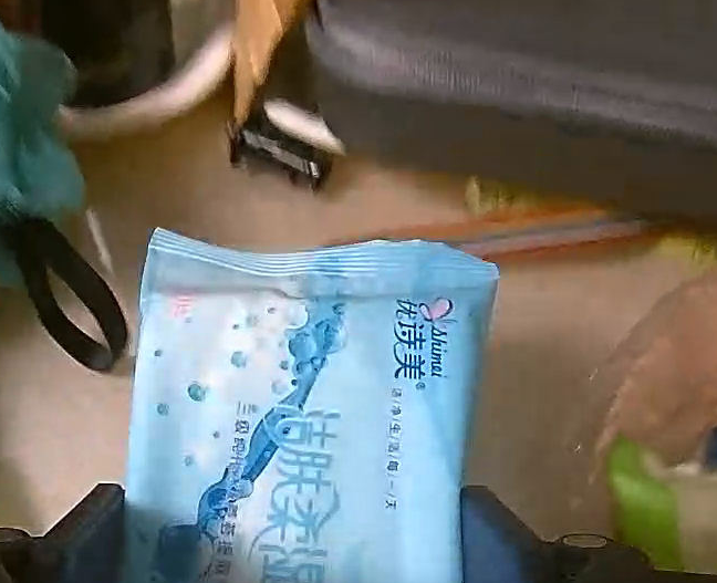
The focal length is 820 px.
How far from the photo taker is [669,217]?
29.4 cm

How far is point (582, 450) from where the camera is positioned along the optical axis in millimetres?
244

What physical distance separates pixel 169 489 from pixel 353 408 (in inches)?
1.24

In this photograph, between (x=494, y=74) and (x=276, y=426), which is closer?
(x=276, y=426)

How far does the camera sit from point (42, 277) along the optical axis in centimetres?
24.5

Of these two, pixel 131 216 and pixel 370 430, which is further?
pixel 131 216

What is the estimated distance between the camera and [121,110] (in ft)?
1.059

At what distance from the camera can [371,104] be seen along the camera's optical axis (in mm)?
267

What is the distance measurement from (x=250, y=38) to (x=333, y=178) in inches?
2.49

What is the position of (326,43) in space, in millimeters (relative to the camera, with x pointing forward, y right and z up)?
(263, -10, 81)

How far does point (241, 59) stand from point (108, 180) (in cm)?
7.0

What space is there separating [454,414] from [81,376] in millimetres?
161

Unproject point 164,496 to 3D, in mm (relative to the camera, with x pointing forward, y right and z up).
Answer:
(124, -30, -32)

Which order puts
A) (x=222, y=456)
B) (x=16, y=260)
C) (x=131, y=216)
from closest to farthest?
(x=222, y=456) < (x=16, y=260) < (x=131, y=216)

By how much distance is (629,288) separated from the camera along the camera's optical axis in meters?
0.293

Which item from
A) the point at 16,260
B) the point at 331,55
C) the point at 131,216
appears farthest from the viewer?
the point at 131,216

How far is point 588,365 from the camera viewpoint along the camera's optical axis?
27.2 centimetres

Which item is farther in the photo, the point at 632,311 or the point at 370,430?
the point at 632,311

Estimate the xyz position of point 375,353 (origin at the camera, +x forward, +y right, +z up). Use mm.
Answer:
(136, 3, -10)

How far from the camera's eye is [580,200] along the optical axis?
281 mm

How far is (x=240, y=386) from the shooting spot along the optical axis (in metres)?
0.131
